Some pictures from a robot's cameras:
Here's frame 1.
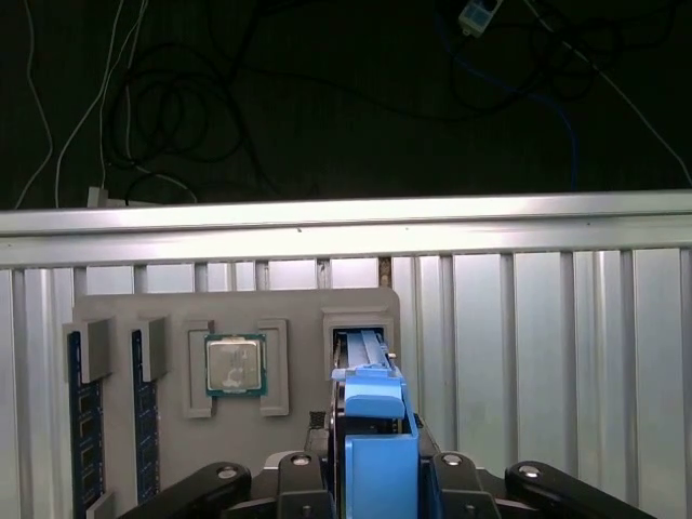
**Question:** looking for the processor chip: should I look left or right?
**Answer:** left

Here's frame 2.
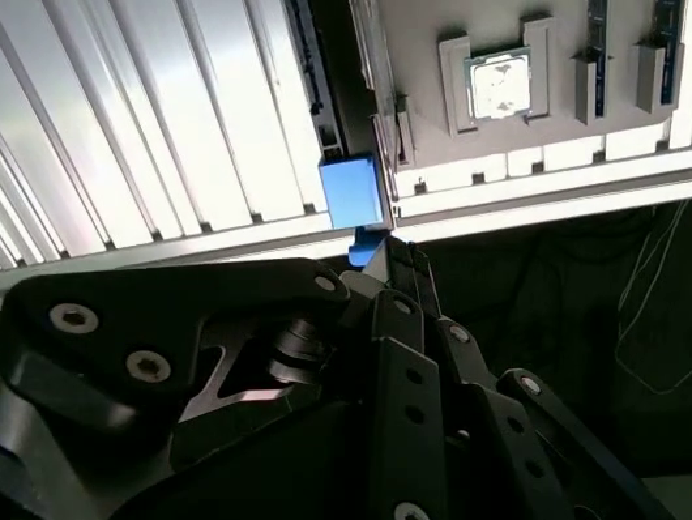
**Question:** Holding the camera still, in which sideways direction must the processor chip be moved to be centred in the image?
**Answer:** left

